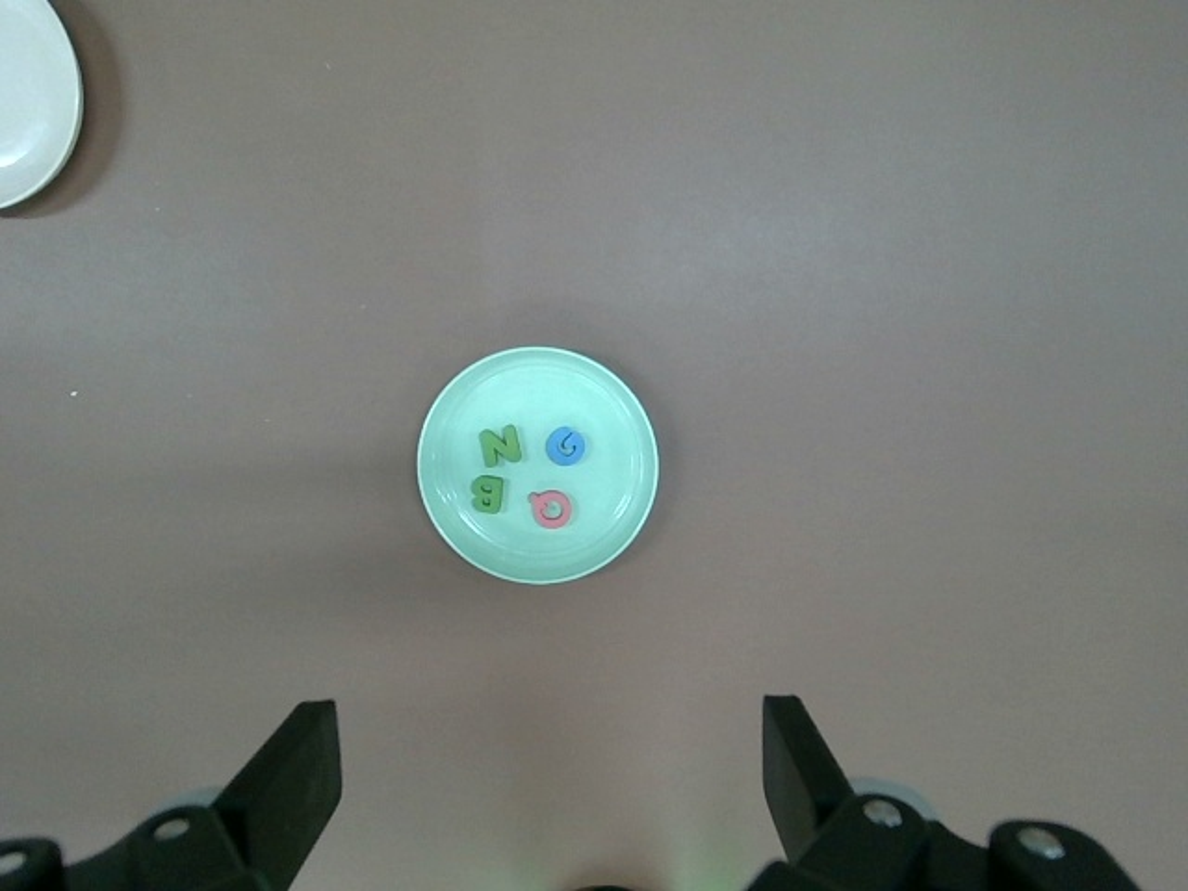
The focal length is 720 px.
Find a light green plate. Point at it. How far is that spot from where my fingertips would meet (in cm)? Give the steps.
Where the fingertips would meet: pixel (550, 710), depth ≈ 16.4 cm
Light green plate: pixel (539, 463), depth ≈ 61.1 cm
Ahead = object depth - fingertip depth = 61.1 - 16.4 = 44.7 cm
Right of the fingertips ≈ -3.9 cm
Down from the fingertips ≈ -4.7 cm
Distance = √(ahead² + right² + down²) = √(44.7² + (-3.9)² + (-4.7)²) = 45.1 cm
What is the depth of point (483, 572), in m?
0.631
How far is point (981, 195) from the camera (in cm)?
57.2
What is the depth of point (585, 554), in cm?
61.1
